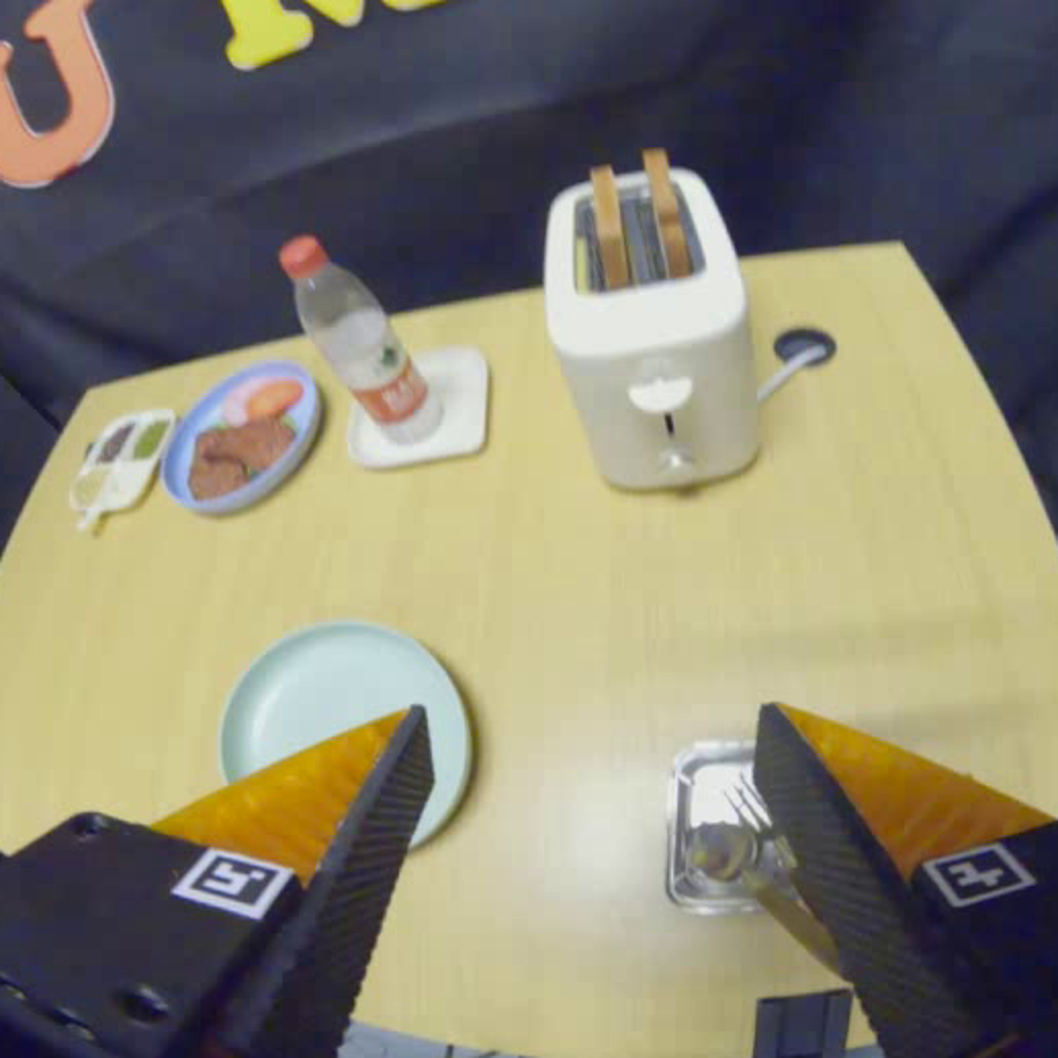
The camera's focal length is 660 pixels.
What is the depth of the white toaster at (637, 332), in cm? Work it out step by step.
Real span ≈ 12.1 cm
Edge pixels: (558, 359), (748, 295)
Span in the image = √((748 − 558)² + (359 − 295)²) = 200 px
Depth = focal length × real span / span in the image = 660 × 12.1 / 200 = 39.9 cm
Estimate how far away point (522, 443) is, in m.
0.57
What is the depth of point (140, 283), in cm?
77.1
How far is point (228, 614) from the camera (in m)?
0.50
